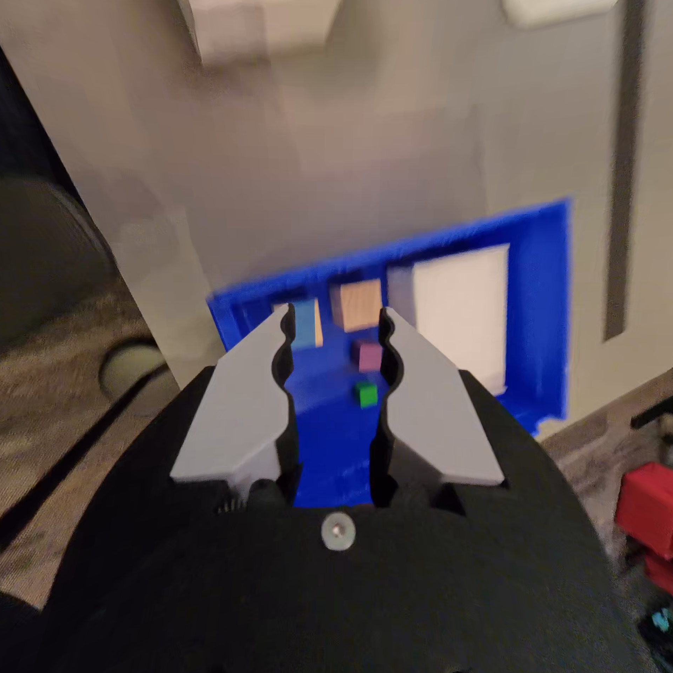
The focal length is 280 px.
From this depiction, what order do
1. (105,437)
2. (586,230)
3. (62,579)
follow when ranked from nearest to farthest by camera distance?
(62,579), (586,230), (105,437)

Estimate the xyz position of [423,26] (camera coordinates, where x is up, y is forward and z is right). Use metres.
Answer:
(0.282, 0.258, 0.079)

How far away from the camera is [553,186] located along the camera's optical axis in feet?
1.121

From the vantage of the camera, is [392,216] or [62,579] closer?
[62,579]

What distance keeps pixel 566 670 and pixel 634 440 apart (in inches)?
104.16

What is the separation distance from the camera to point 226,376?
0.089 m

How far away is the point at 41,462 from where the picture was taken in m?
0.863

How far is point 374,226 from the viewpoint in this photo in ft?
0.955

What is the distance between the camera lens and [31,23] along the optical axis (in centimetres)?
18.9

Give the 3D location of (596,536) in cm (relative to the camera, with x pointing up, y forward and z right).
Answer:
(-3.7, 5.3, 4.8)

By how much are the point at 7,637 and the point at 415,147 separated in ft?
1.503

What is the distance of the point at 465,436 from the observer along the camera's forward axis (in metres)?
0.071

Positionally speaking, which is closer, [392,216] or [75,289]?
[75,289]

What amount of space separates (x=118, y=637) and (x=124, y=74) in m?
0.315

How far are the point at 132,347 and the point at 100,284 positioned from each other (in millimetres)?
805

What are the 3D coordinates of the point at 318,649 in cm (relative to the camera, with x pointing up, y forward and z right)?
(-4.2, 3.8, -0.2)

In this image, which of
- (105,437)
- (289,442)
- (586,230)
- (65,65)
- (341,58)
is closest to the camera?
(289,442)

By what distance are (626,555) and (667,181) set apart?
10.033 ft

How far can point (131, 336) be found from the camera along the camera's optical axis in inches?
34.02

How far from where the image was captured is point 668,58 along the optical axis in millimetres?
345

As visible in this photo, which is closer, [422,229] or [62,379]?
[422,229]

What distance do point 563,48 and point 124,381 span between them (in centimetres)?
113.3

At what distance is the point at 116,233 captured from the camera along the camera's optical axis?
0.229 meters
